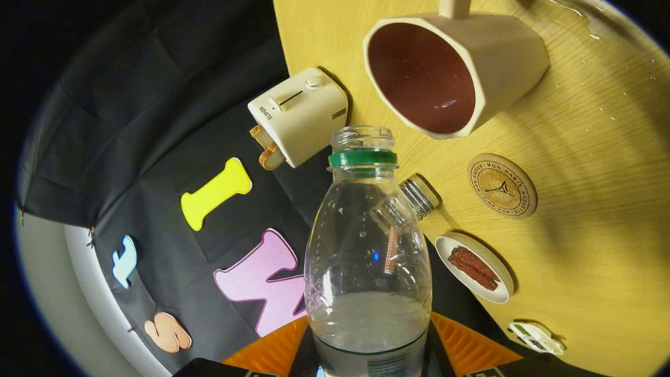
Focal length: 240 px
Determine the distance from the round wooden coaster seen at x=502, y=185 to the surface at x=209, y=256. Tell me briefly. Roughly 0.826 m in a straight line.
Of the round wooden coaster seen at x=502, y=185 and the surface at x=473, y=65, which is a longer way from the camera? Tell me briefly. The round wooden coaster seen at x=502, y=185 is further.
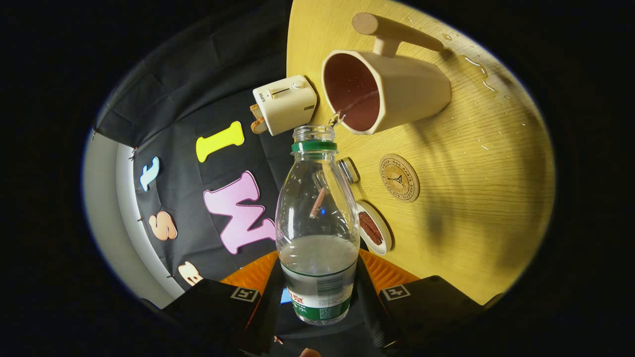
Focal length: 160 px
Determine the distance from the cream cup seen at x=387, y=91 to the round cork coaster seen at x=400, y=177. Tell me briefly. Roughly 0.225 m in a straight line.
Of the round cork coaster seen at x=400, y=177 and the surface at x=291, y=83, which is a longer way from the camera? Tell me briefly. The surface at x=291, y=83 is further.
